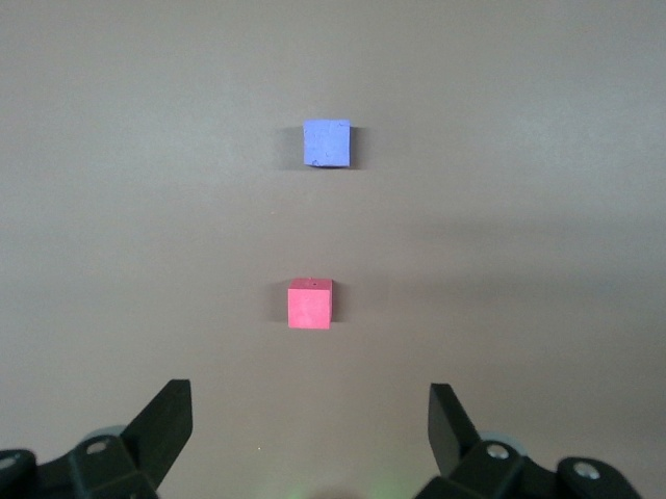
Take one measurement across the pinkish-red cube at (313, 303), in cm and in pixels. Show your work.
Physical size ≈ 6.1 cm
Opposite edges: (288, 302), (330, 304)
Apparent size = sqrt((330 - 288)^2 + (304 - 302)^2) = 42 px
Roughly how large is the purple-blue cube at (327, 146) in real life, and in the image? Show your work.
Physical size ≈ 6.0 cm
Opposite edges: (327, 120), (327, 166)
Apparent size = 166 - 120 = 46 px
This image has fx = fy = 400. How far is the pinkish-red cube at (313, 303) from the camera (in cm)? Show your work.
Depth = focal length * physical size / apparent size = 400 * 6.1 / 42 = 58.1 cm
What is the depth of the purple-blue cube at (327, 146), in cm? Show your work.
Depth = focal length * physical size / apparent size = 400 * 6.0 / 46 = 52.2 cm
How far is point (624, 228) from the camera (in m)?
0.596
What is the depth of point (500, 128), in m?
0.575
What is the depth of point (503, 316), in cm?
62.6
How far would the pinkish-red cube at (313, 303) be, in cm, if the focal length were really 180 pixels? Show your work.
Depth = focal length * physical size / apparent size = 180 * 6.1 / 42 = 26.1 cm
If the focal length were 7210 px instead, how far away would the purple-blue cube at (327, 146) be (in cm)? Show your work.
Depth = focal length * physical size / apparent size = 7210 * 6.0 / 46 = 940.4 cm
